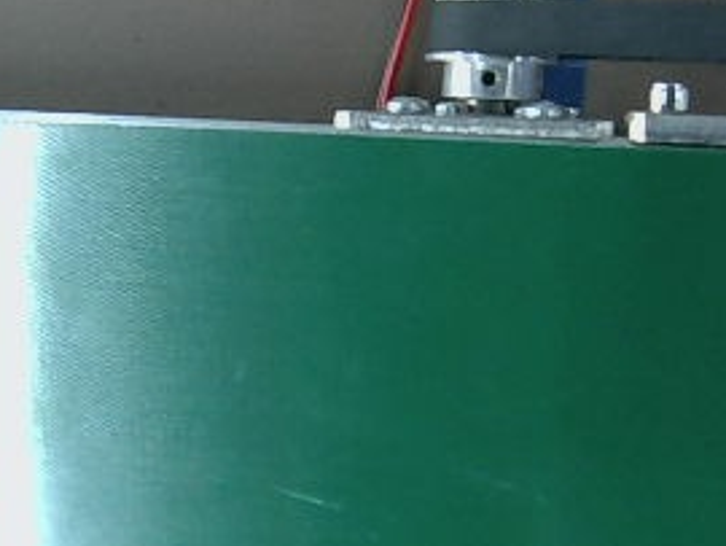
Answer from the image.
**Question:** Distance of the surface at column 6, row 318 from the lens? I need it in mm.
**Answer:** The camera sees the surface at column 6, row 318 at a depth of 240 millimeters.

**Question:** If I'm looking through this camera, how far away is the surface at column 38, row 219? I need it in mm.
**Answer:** The camera is separated from the surface at column 38, row 219 by 237 millimeters.

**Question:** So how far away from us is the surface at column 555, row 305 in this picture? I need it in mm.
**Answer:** Looking through the camera, the surface at column 555, row 305 is about 223 millimeters away.

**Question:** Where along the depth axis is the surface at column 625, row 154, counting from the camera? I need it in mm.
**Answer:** The surface at column 625, row 154 is at a depth of 217 millimeters.

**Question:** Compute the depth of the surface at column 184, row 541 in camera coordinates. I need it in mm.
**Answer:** The camera is separated from the surface at column 184, row 541 by 240 millimeters.

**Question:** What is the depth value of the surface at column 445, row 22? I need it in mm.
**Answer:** The image puts the surface at column 445, row 22 at a depth of 246 millimeters.

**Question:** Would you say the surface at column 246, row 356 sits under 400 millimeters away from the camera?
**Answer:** Yes.

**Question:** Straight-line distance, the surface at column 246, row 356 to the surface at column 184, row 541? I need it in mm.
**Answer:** Straight-line distance, the surface at column 246, row 356 to the surface at column 184, row 541: 40 millimeters.

